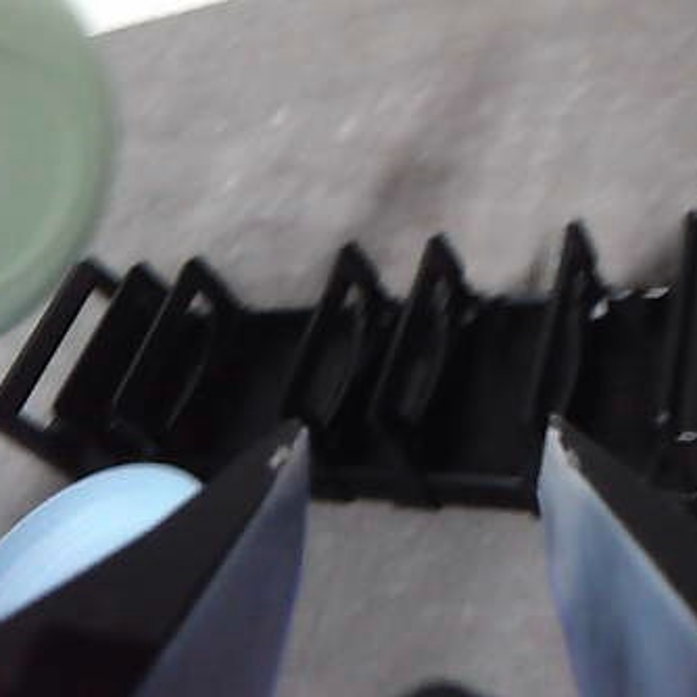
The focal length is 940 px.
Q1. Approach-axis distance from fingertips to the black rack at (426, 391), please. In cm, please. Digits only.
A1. 28.5

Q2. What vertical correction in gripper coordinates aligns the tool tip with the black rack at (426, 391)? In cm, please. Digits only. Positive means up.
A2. -15.0

